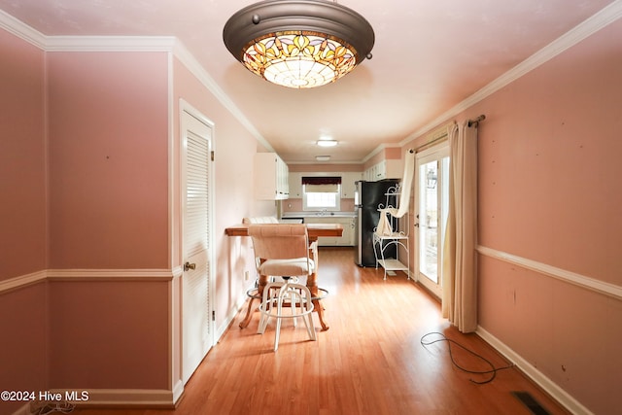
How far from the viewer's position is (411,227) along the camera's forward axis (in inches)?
195

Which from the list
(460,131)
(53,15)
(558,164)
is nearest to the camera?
(53,15)

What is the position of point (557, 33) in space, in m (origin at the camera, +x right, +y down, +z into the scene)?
(1.52, -1.08, 1.80)

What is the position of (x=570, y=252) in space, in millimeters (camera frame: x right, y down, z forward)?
(1642, 282, 1839)

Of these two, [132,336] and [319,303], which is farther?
[319,303]

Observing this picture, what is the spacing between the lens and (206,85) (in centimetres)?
244

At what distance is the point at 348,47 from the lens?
111 centimetres

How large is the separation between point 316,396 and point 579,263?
1.87 meters

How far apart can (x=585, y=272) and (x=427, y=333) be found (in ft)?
5.05

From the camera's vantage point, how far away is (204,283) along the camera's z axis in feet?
8.14

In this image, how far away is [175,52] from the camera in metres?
1.90

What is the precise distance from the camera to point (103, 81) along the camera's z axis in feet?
6.12

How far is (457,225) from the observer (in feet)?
9.69

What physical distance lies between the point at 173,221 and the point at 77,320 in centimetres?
88

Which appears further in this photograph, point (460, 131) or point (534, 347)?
point (460, 131)

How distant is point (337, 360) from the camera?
244 cm

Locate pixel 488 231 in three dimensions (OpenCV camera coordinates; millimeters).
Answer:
(1659, 227, 2723)

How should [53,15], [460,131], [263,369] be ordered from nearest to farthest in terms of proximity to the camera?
1. [53,15]
2. [263,369]
3. [460,131]

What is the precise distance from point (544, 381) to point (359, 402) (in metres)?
1.32

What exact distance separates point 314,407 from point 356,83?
252 centimetres

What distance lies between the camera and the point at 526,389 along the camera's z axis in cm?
206

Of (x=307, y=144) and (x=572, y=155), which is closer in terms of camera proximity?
(x=572, y=155)

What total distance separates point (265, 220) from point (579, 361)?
3.37 meters
